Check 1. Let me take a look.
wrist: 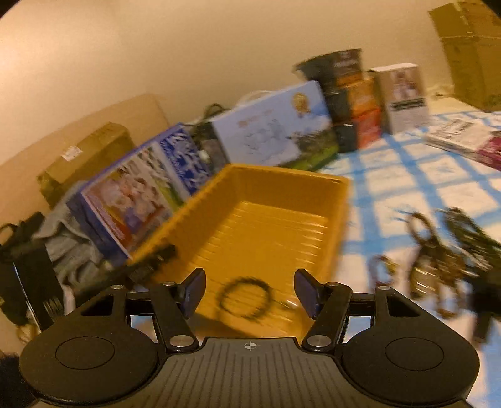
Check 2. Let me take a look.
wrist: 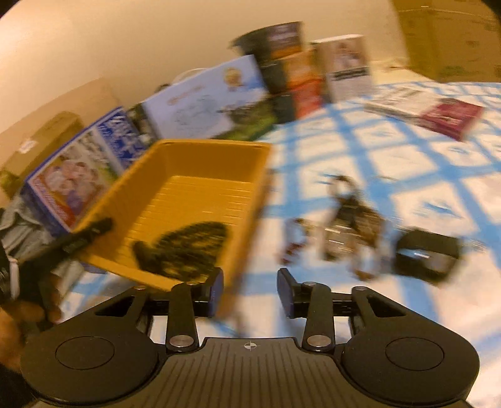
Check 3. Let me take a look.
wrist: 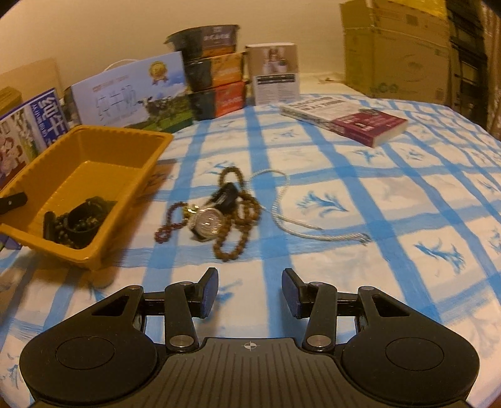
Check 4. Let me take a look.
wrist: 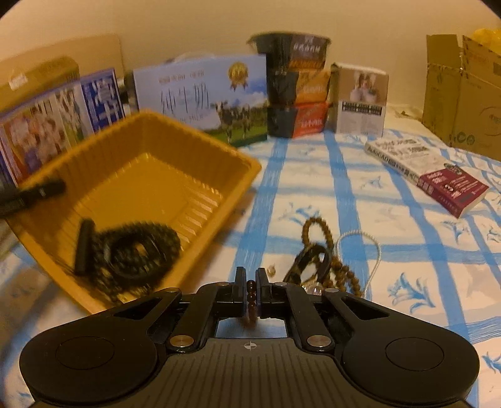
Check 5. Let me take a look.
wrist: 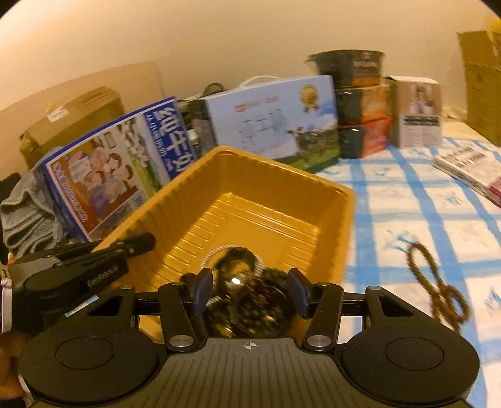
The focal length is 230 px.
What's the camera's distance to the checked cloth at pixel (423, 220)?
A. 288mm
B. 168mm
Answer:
A. 288mm
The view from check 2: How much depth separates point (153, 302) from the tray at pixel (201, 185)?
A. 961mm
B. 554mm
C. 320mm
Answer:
C. 320mm
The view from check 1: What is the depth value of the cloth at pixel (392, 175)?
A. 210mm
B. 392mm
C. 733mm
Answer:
B. 392mm
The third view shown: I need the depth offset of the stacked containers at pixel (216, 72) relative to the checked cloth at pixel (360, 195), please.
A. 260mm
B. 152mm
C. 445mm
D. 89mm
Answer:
A. 260mm
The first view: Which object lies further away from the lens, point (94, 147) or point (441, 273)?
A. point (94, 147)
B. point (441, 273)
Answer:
A. point (94, 147)
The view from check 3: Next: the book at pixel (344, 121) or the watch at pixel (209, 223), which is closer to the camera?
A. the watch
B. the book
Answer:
A. the watch
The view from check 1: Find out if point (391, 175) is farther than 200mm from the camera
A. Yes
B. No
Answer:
A. Yes
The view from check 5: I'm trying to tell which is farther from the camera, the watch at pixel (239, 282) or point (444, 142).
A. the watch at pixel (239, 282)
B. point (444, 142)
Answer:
B. point (444, 142)
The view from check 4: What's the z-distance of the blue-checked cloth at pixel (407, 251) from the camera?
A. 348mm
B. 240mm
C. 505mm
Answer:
B. 240mm
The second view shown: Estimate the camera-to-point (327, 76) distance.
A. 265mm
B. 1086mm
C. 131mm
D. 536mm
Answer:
D. 536mm
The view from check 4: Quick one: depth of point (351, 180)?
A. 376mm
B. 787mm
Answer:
A. 376mm
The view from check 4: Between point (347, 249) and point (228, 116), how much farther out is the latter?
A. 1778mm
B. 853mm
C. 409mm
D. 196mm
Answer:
D. 196mm
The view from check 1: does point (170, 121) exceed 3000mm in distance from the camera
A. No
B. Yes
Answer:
A. No
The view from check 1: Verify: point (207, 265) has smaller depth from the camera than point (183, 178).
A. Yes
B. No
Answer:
A. Yes
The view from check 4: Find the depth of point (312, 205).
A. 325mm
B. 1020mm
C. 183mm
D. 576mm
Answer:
A. 325mm
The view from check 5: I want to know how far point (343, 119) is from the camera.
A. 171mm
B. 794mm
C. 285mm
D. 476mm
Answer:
D. 476mm
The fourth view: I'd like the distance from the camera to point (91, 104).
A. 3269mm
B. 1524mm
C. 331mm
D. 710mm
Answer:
C. 331mm
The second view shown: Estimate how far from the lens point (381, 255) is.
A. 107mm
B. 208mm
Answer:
B. 208mm
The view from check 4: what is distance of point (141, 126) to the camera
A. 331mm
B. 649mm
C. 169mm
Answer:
A. 331mm
